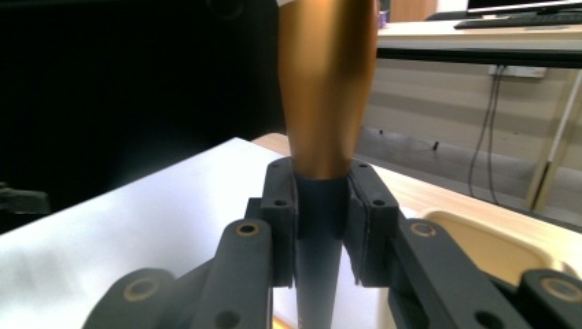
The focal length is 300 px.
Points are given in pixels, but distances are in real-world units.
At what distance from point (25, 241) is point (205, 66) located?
1.056 meters

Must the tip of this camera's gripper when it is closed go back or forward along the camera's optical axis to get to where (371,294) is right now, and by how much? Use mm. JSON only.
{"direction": "forward", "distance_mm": 172}

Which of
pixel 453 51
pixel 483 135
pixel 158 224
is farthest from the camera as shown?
pixel 483 135

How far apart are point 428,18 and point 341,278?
2.007 meters

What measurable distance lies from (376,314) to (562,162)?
132.8cm

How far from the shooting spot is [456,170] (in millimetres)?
1662

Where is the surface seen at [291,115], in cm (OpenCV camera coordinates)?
(0.0, -1.2, 7.3)

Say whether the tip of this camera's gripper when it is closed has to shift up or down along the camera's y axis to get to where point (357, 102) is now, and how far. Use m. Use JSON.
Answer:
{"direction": "up", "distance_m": 0.021}

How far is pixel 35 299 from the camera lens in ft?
1.050

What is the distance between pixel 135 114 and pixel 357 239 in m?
1.208

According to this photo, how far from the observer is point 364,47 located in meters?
0.065

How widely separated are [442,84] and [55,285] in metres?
1.444

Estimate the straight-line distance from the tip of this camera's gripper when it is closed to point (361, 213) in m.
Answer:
0.040

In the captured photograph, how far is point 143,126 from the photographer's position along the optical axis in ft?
3.738

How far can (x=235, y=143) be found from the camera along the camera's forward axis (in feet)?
2.072

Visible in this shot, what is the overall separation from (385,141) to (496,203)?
84.7 cm

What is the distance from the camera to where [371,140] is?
6.987ft

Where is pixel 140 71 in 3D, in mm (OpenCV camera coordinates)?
(-555, -341, 1101)

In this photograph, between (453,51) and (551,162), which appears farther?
(551,162)

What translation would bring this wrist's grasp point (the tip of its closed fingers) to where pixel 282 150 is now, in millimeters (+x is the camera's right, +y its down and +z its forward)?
(-26, -35, 501)

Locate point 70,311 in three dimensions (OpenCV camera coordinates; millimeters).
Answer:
(-224, 151, 302)

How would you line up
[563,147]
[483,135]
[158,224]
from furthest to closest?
[483,135], [563,147], [158,224]

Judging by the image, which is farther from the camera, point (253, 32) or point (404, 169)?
point (404, 169)

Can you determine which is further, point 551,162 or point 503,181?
point 503,181

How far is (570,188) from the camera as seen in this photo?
4.478ft

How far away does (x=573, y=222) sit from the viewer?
3.999 ft

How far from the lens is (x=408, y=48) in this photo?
1.003 m
